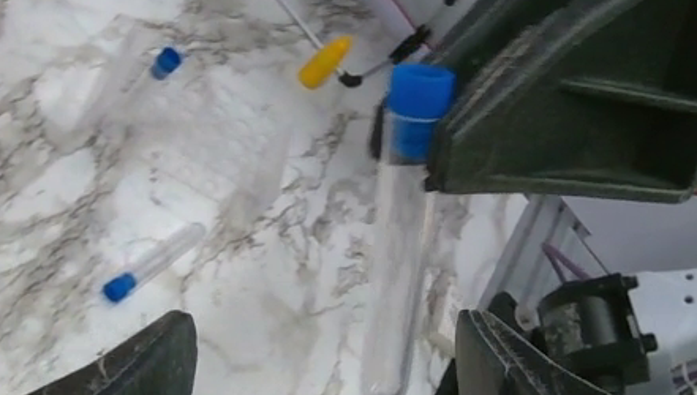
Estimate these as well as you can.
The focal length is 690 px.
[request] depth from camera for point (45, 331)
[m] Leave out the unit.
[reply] 0.362
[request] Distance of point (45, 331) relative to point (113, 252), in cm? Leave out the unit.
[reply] 6.5
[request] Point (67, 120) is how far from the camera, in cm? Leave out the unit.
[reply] 43.5
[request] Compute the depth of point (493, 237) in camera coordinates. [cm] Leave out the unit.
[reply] 69.7
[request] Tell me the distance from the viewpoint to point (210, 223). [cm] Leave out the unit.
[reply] 47.0
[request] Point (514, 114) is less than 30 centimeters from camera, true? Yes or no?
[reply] yes
